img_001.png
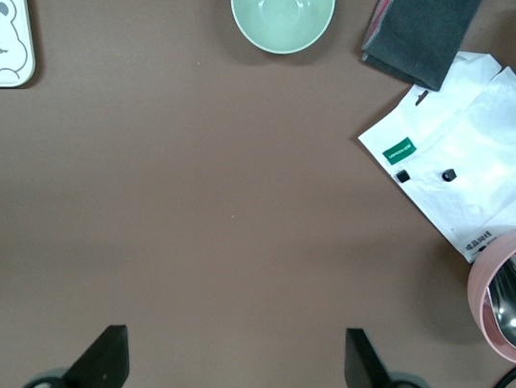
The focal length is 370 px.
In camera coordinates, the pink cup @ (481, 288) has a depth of 482 millimeters.
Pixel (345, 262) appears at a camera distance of 552 millimeters.
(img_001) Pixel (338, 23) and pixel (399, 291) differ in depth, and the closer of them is pixel (338, 23).
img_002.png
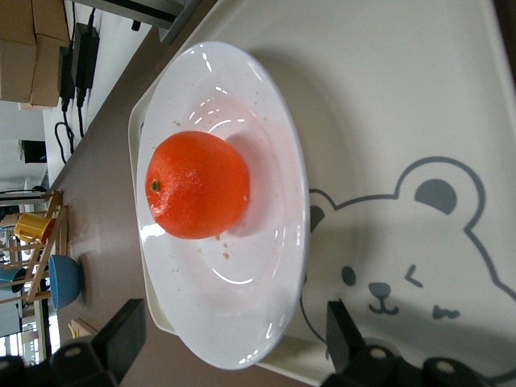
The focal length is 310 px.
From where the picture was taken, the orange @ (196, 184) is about 187 millimeters away.
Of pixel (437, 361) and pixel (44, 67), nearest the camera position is pixel (437, 361).
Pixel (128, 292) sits 475 millimeters from the camera.
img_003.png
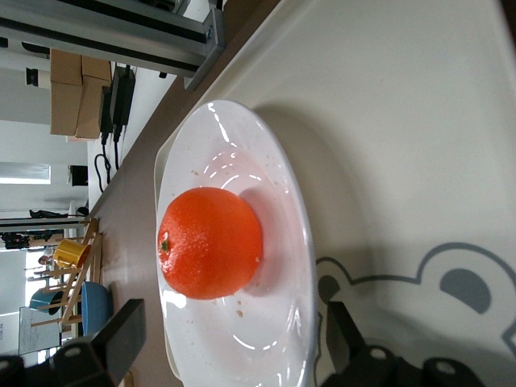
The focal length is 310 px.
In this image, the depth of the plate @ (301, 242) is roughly 140 millimeters.
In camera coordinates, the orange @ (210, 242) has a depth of 180 millimeters.
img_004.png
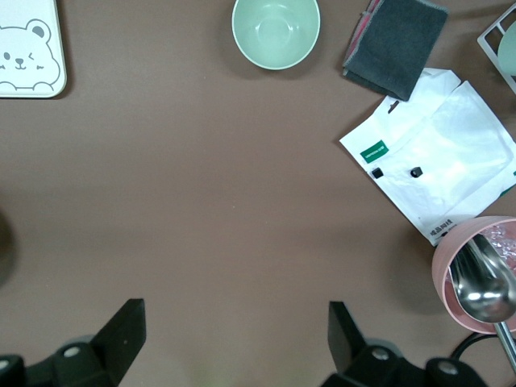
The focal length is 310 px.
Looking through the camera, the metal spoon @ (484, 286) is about 515 millimeters away.
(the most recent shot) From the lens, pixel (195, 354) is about 608 millimeters away.
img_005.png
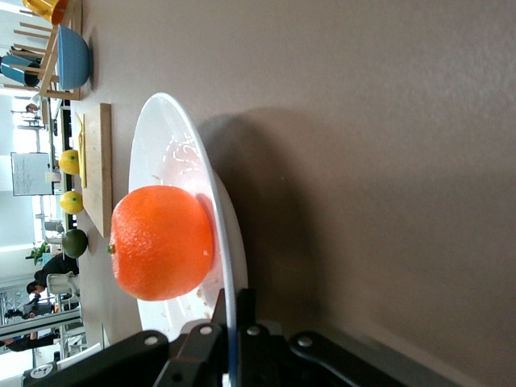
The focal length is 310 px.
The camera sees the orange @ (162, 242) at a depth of 171 millimeters.
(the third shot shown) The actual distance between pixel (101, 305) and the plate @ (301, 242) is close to 767 millimeters.
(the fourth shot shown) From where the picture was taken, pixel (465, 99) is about 492 millimeters away.
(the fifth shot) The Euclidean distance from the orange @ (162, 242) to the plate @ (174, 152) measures 78 millimeters.
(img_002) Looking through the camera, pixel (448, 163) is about 130 millimeters away.
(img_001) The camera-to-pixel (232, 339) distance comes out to 582 millimeters.
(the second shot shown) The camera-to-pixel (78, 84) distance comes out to 605 millimeters.
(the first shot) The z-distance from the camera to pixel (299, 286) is 561 millimeters.
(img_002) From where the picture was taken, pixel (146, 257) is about 303 millimeters away.
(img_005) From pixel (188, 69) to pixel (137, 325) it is 368 millimeters.
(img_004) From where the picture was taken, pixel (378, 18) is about 445 millimeters away.
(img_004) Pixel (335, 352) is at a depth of 131 millimeters.
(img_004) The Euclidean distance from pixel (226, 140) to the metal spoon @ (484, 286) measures 492 millimeters.
